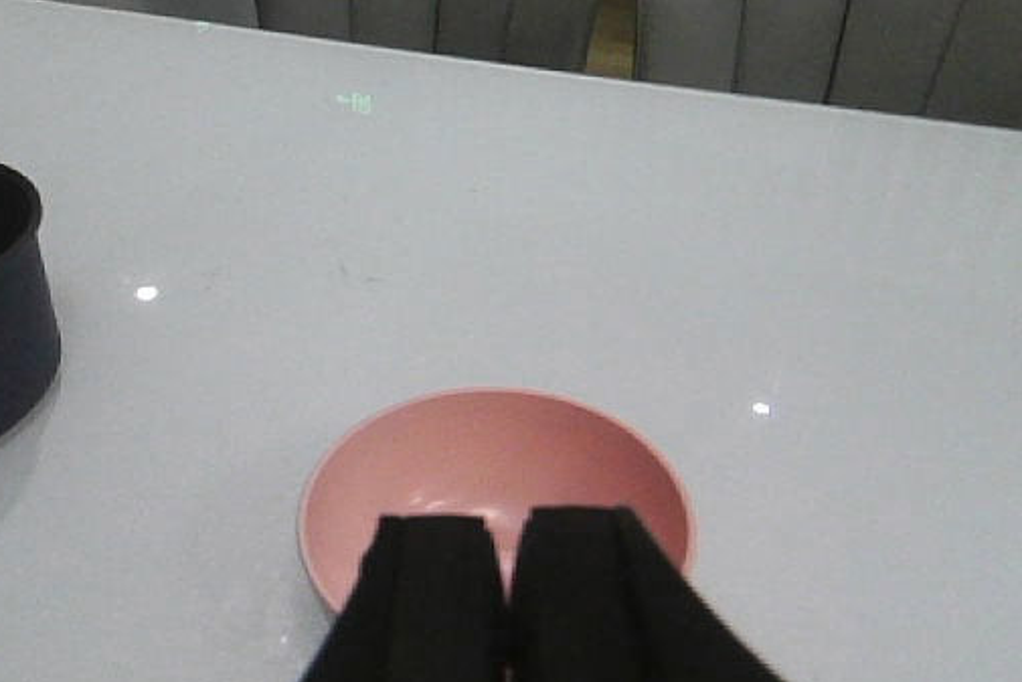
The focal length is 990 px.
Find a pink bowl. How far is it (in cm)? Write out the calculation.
Location: (492, 454)
Endpoints: (303, 511), (668, 468)
Size in pixels = √((668 - 303)² + (511 - 468)²) = 368 px
Real size ≈ 13.6 cm
Distance from the camera = focal length · real size / size in pixels = 990 · 13.6 / 368 = 36.6 cm
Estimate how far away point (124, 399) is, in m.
0.479
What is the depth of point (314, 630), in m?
0.368
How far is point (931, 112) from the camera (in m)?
1.196
